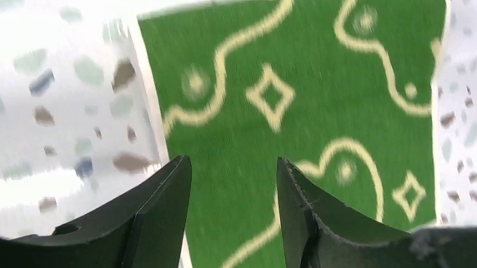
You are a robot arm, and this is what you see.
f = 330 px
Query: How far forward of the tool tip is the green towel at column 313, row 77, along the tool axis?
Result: The green towel at column 313, row 77: 0.100 meters.
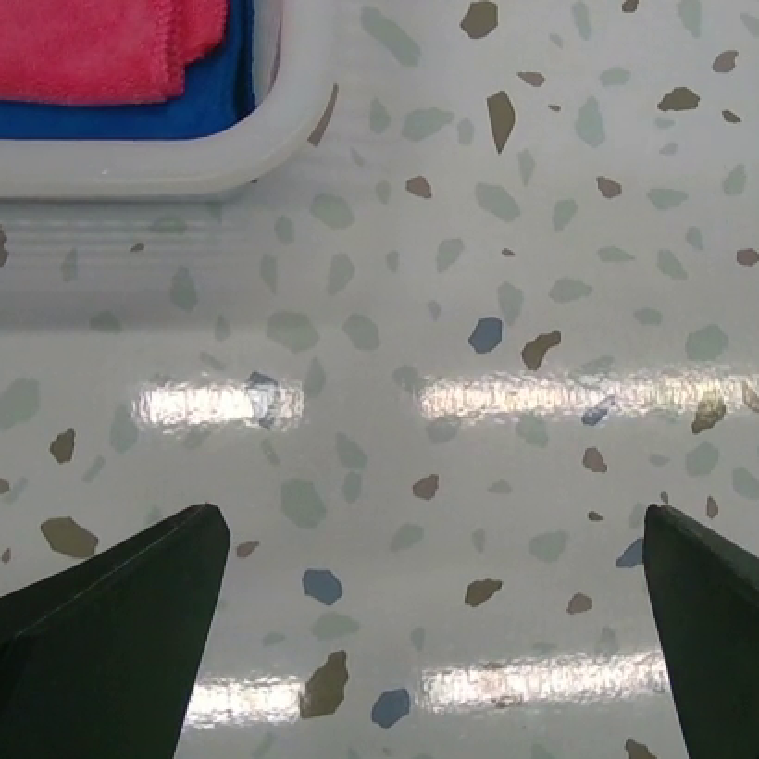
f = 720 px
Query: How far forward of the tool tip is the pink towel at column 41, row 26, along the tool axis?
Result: The pink towel at column 41, row 26: 0.178 meters.
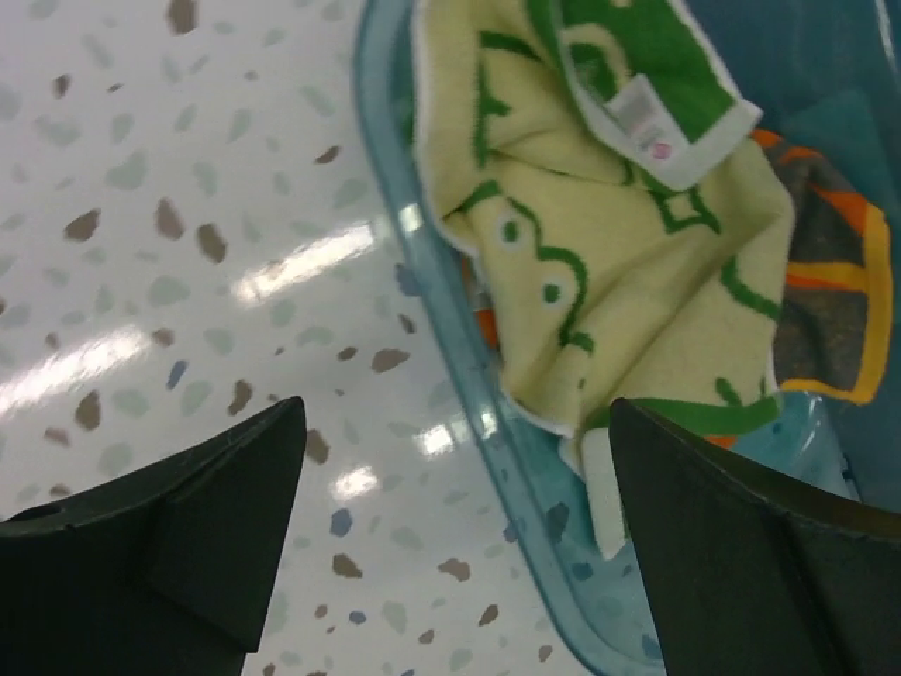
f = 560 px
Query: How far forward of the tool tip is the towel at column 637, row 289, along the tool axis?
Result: The towel at column 637, row 289: 0.126 meters.
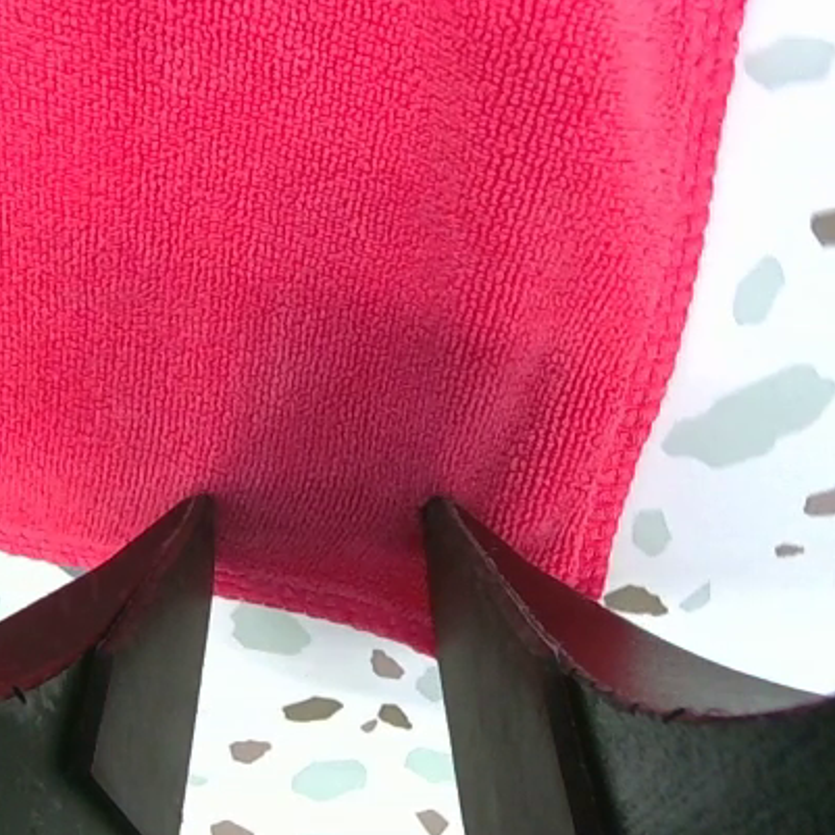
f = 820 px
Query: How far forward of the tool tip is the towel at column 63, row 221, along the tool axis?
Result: The towel at column 63, row 221: 0.022 meters.
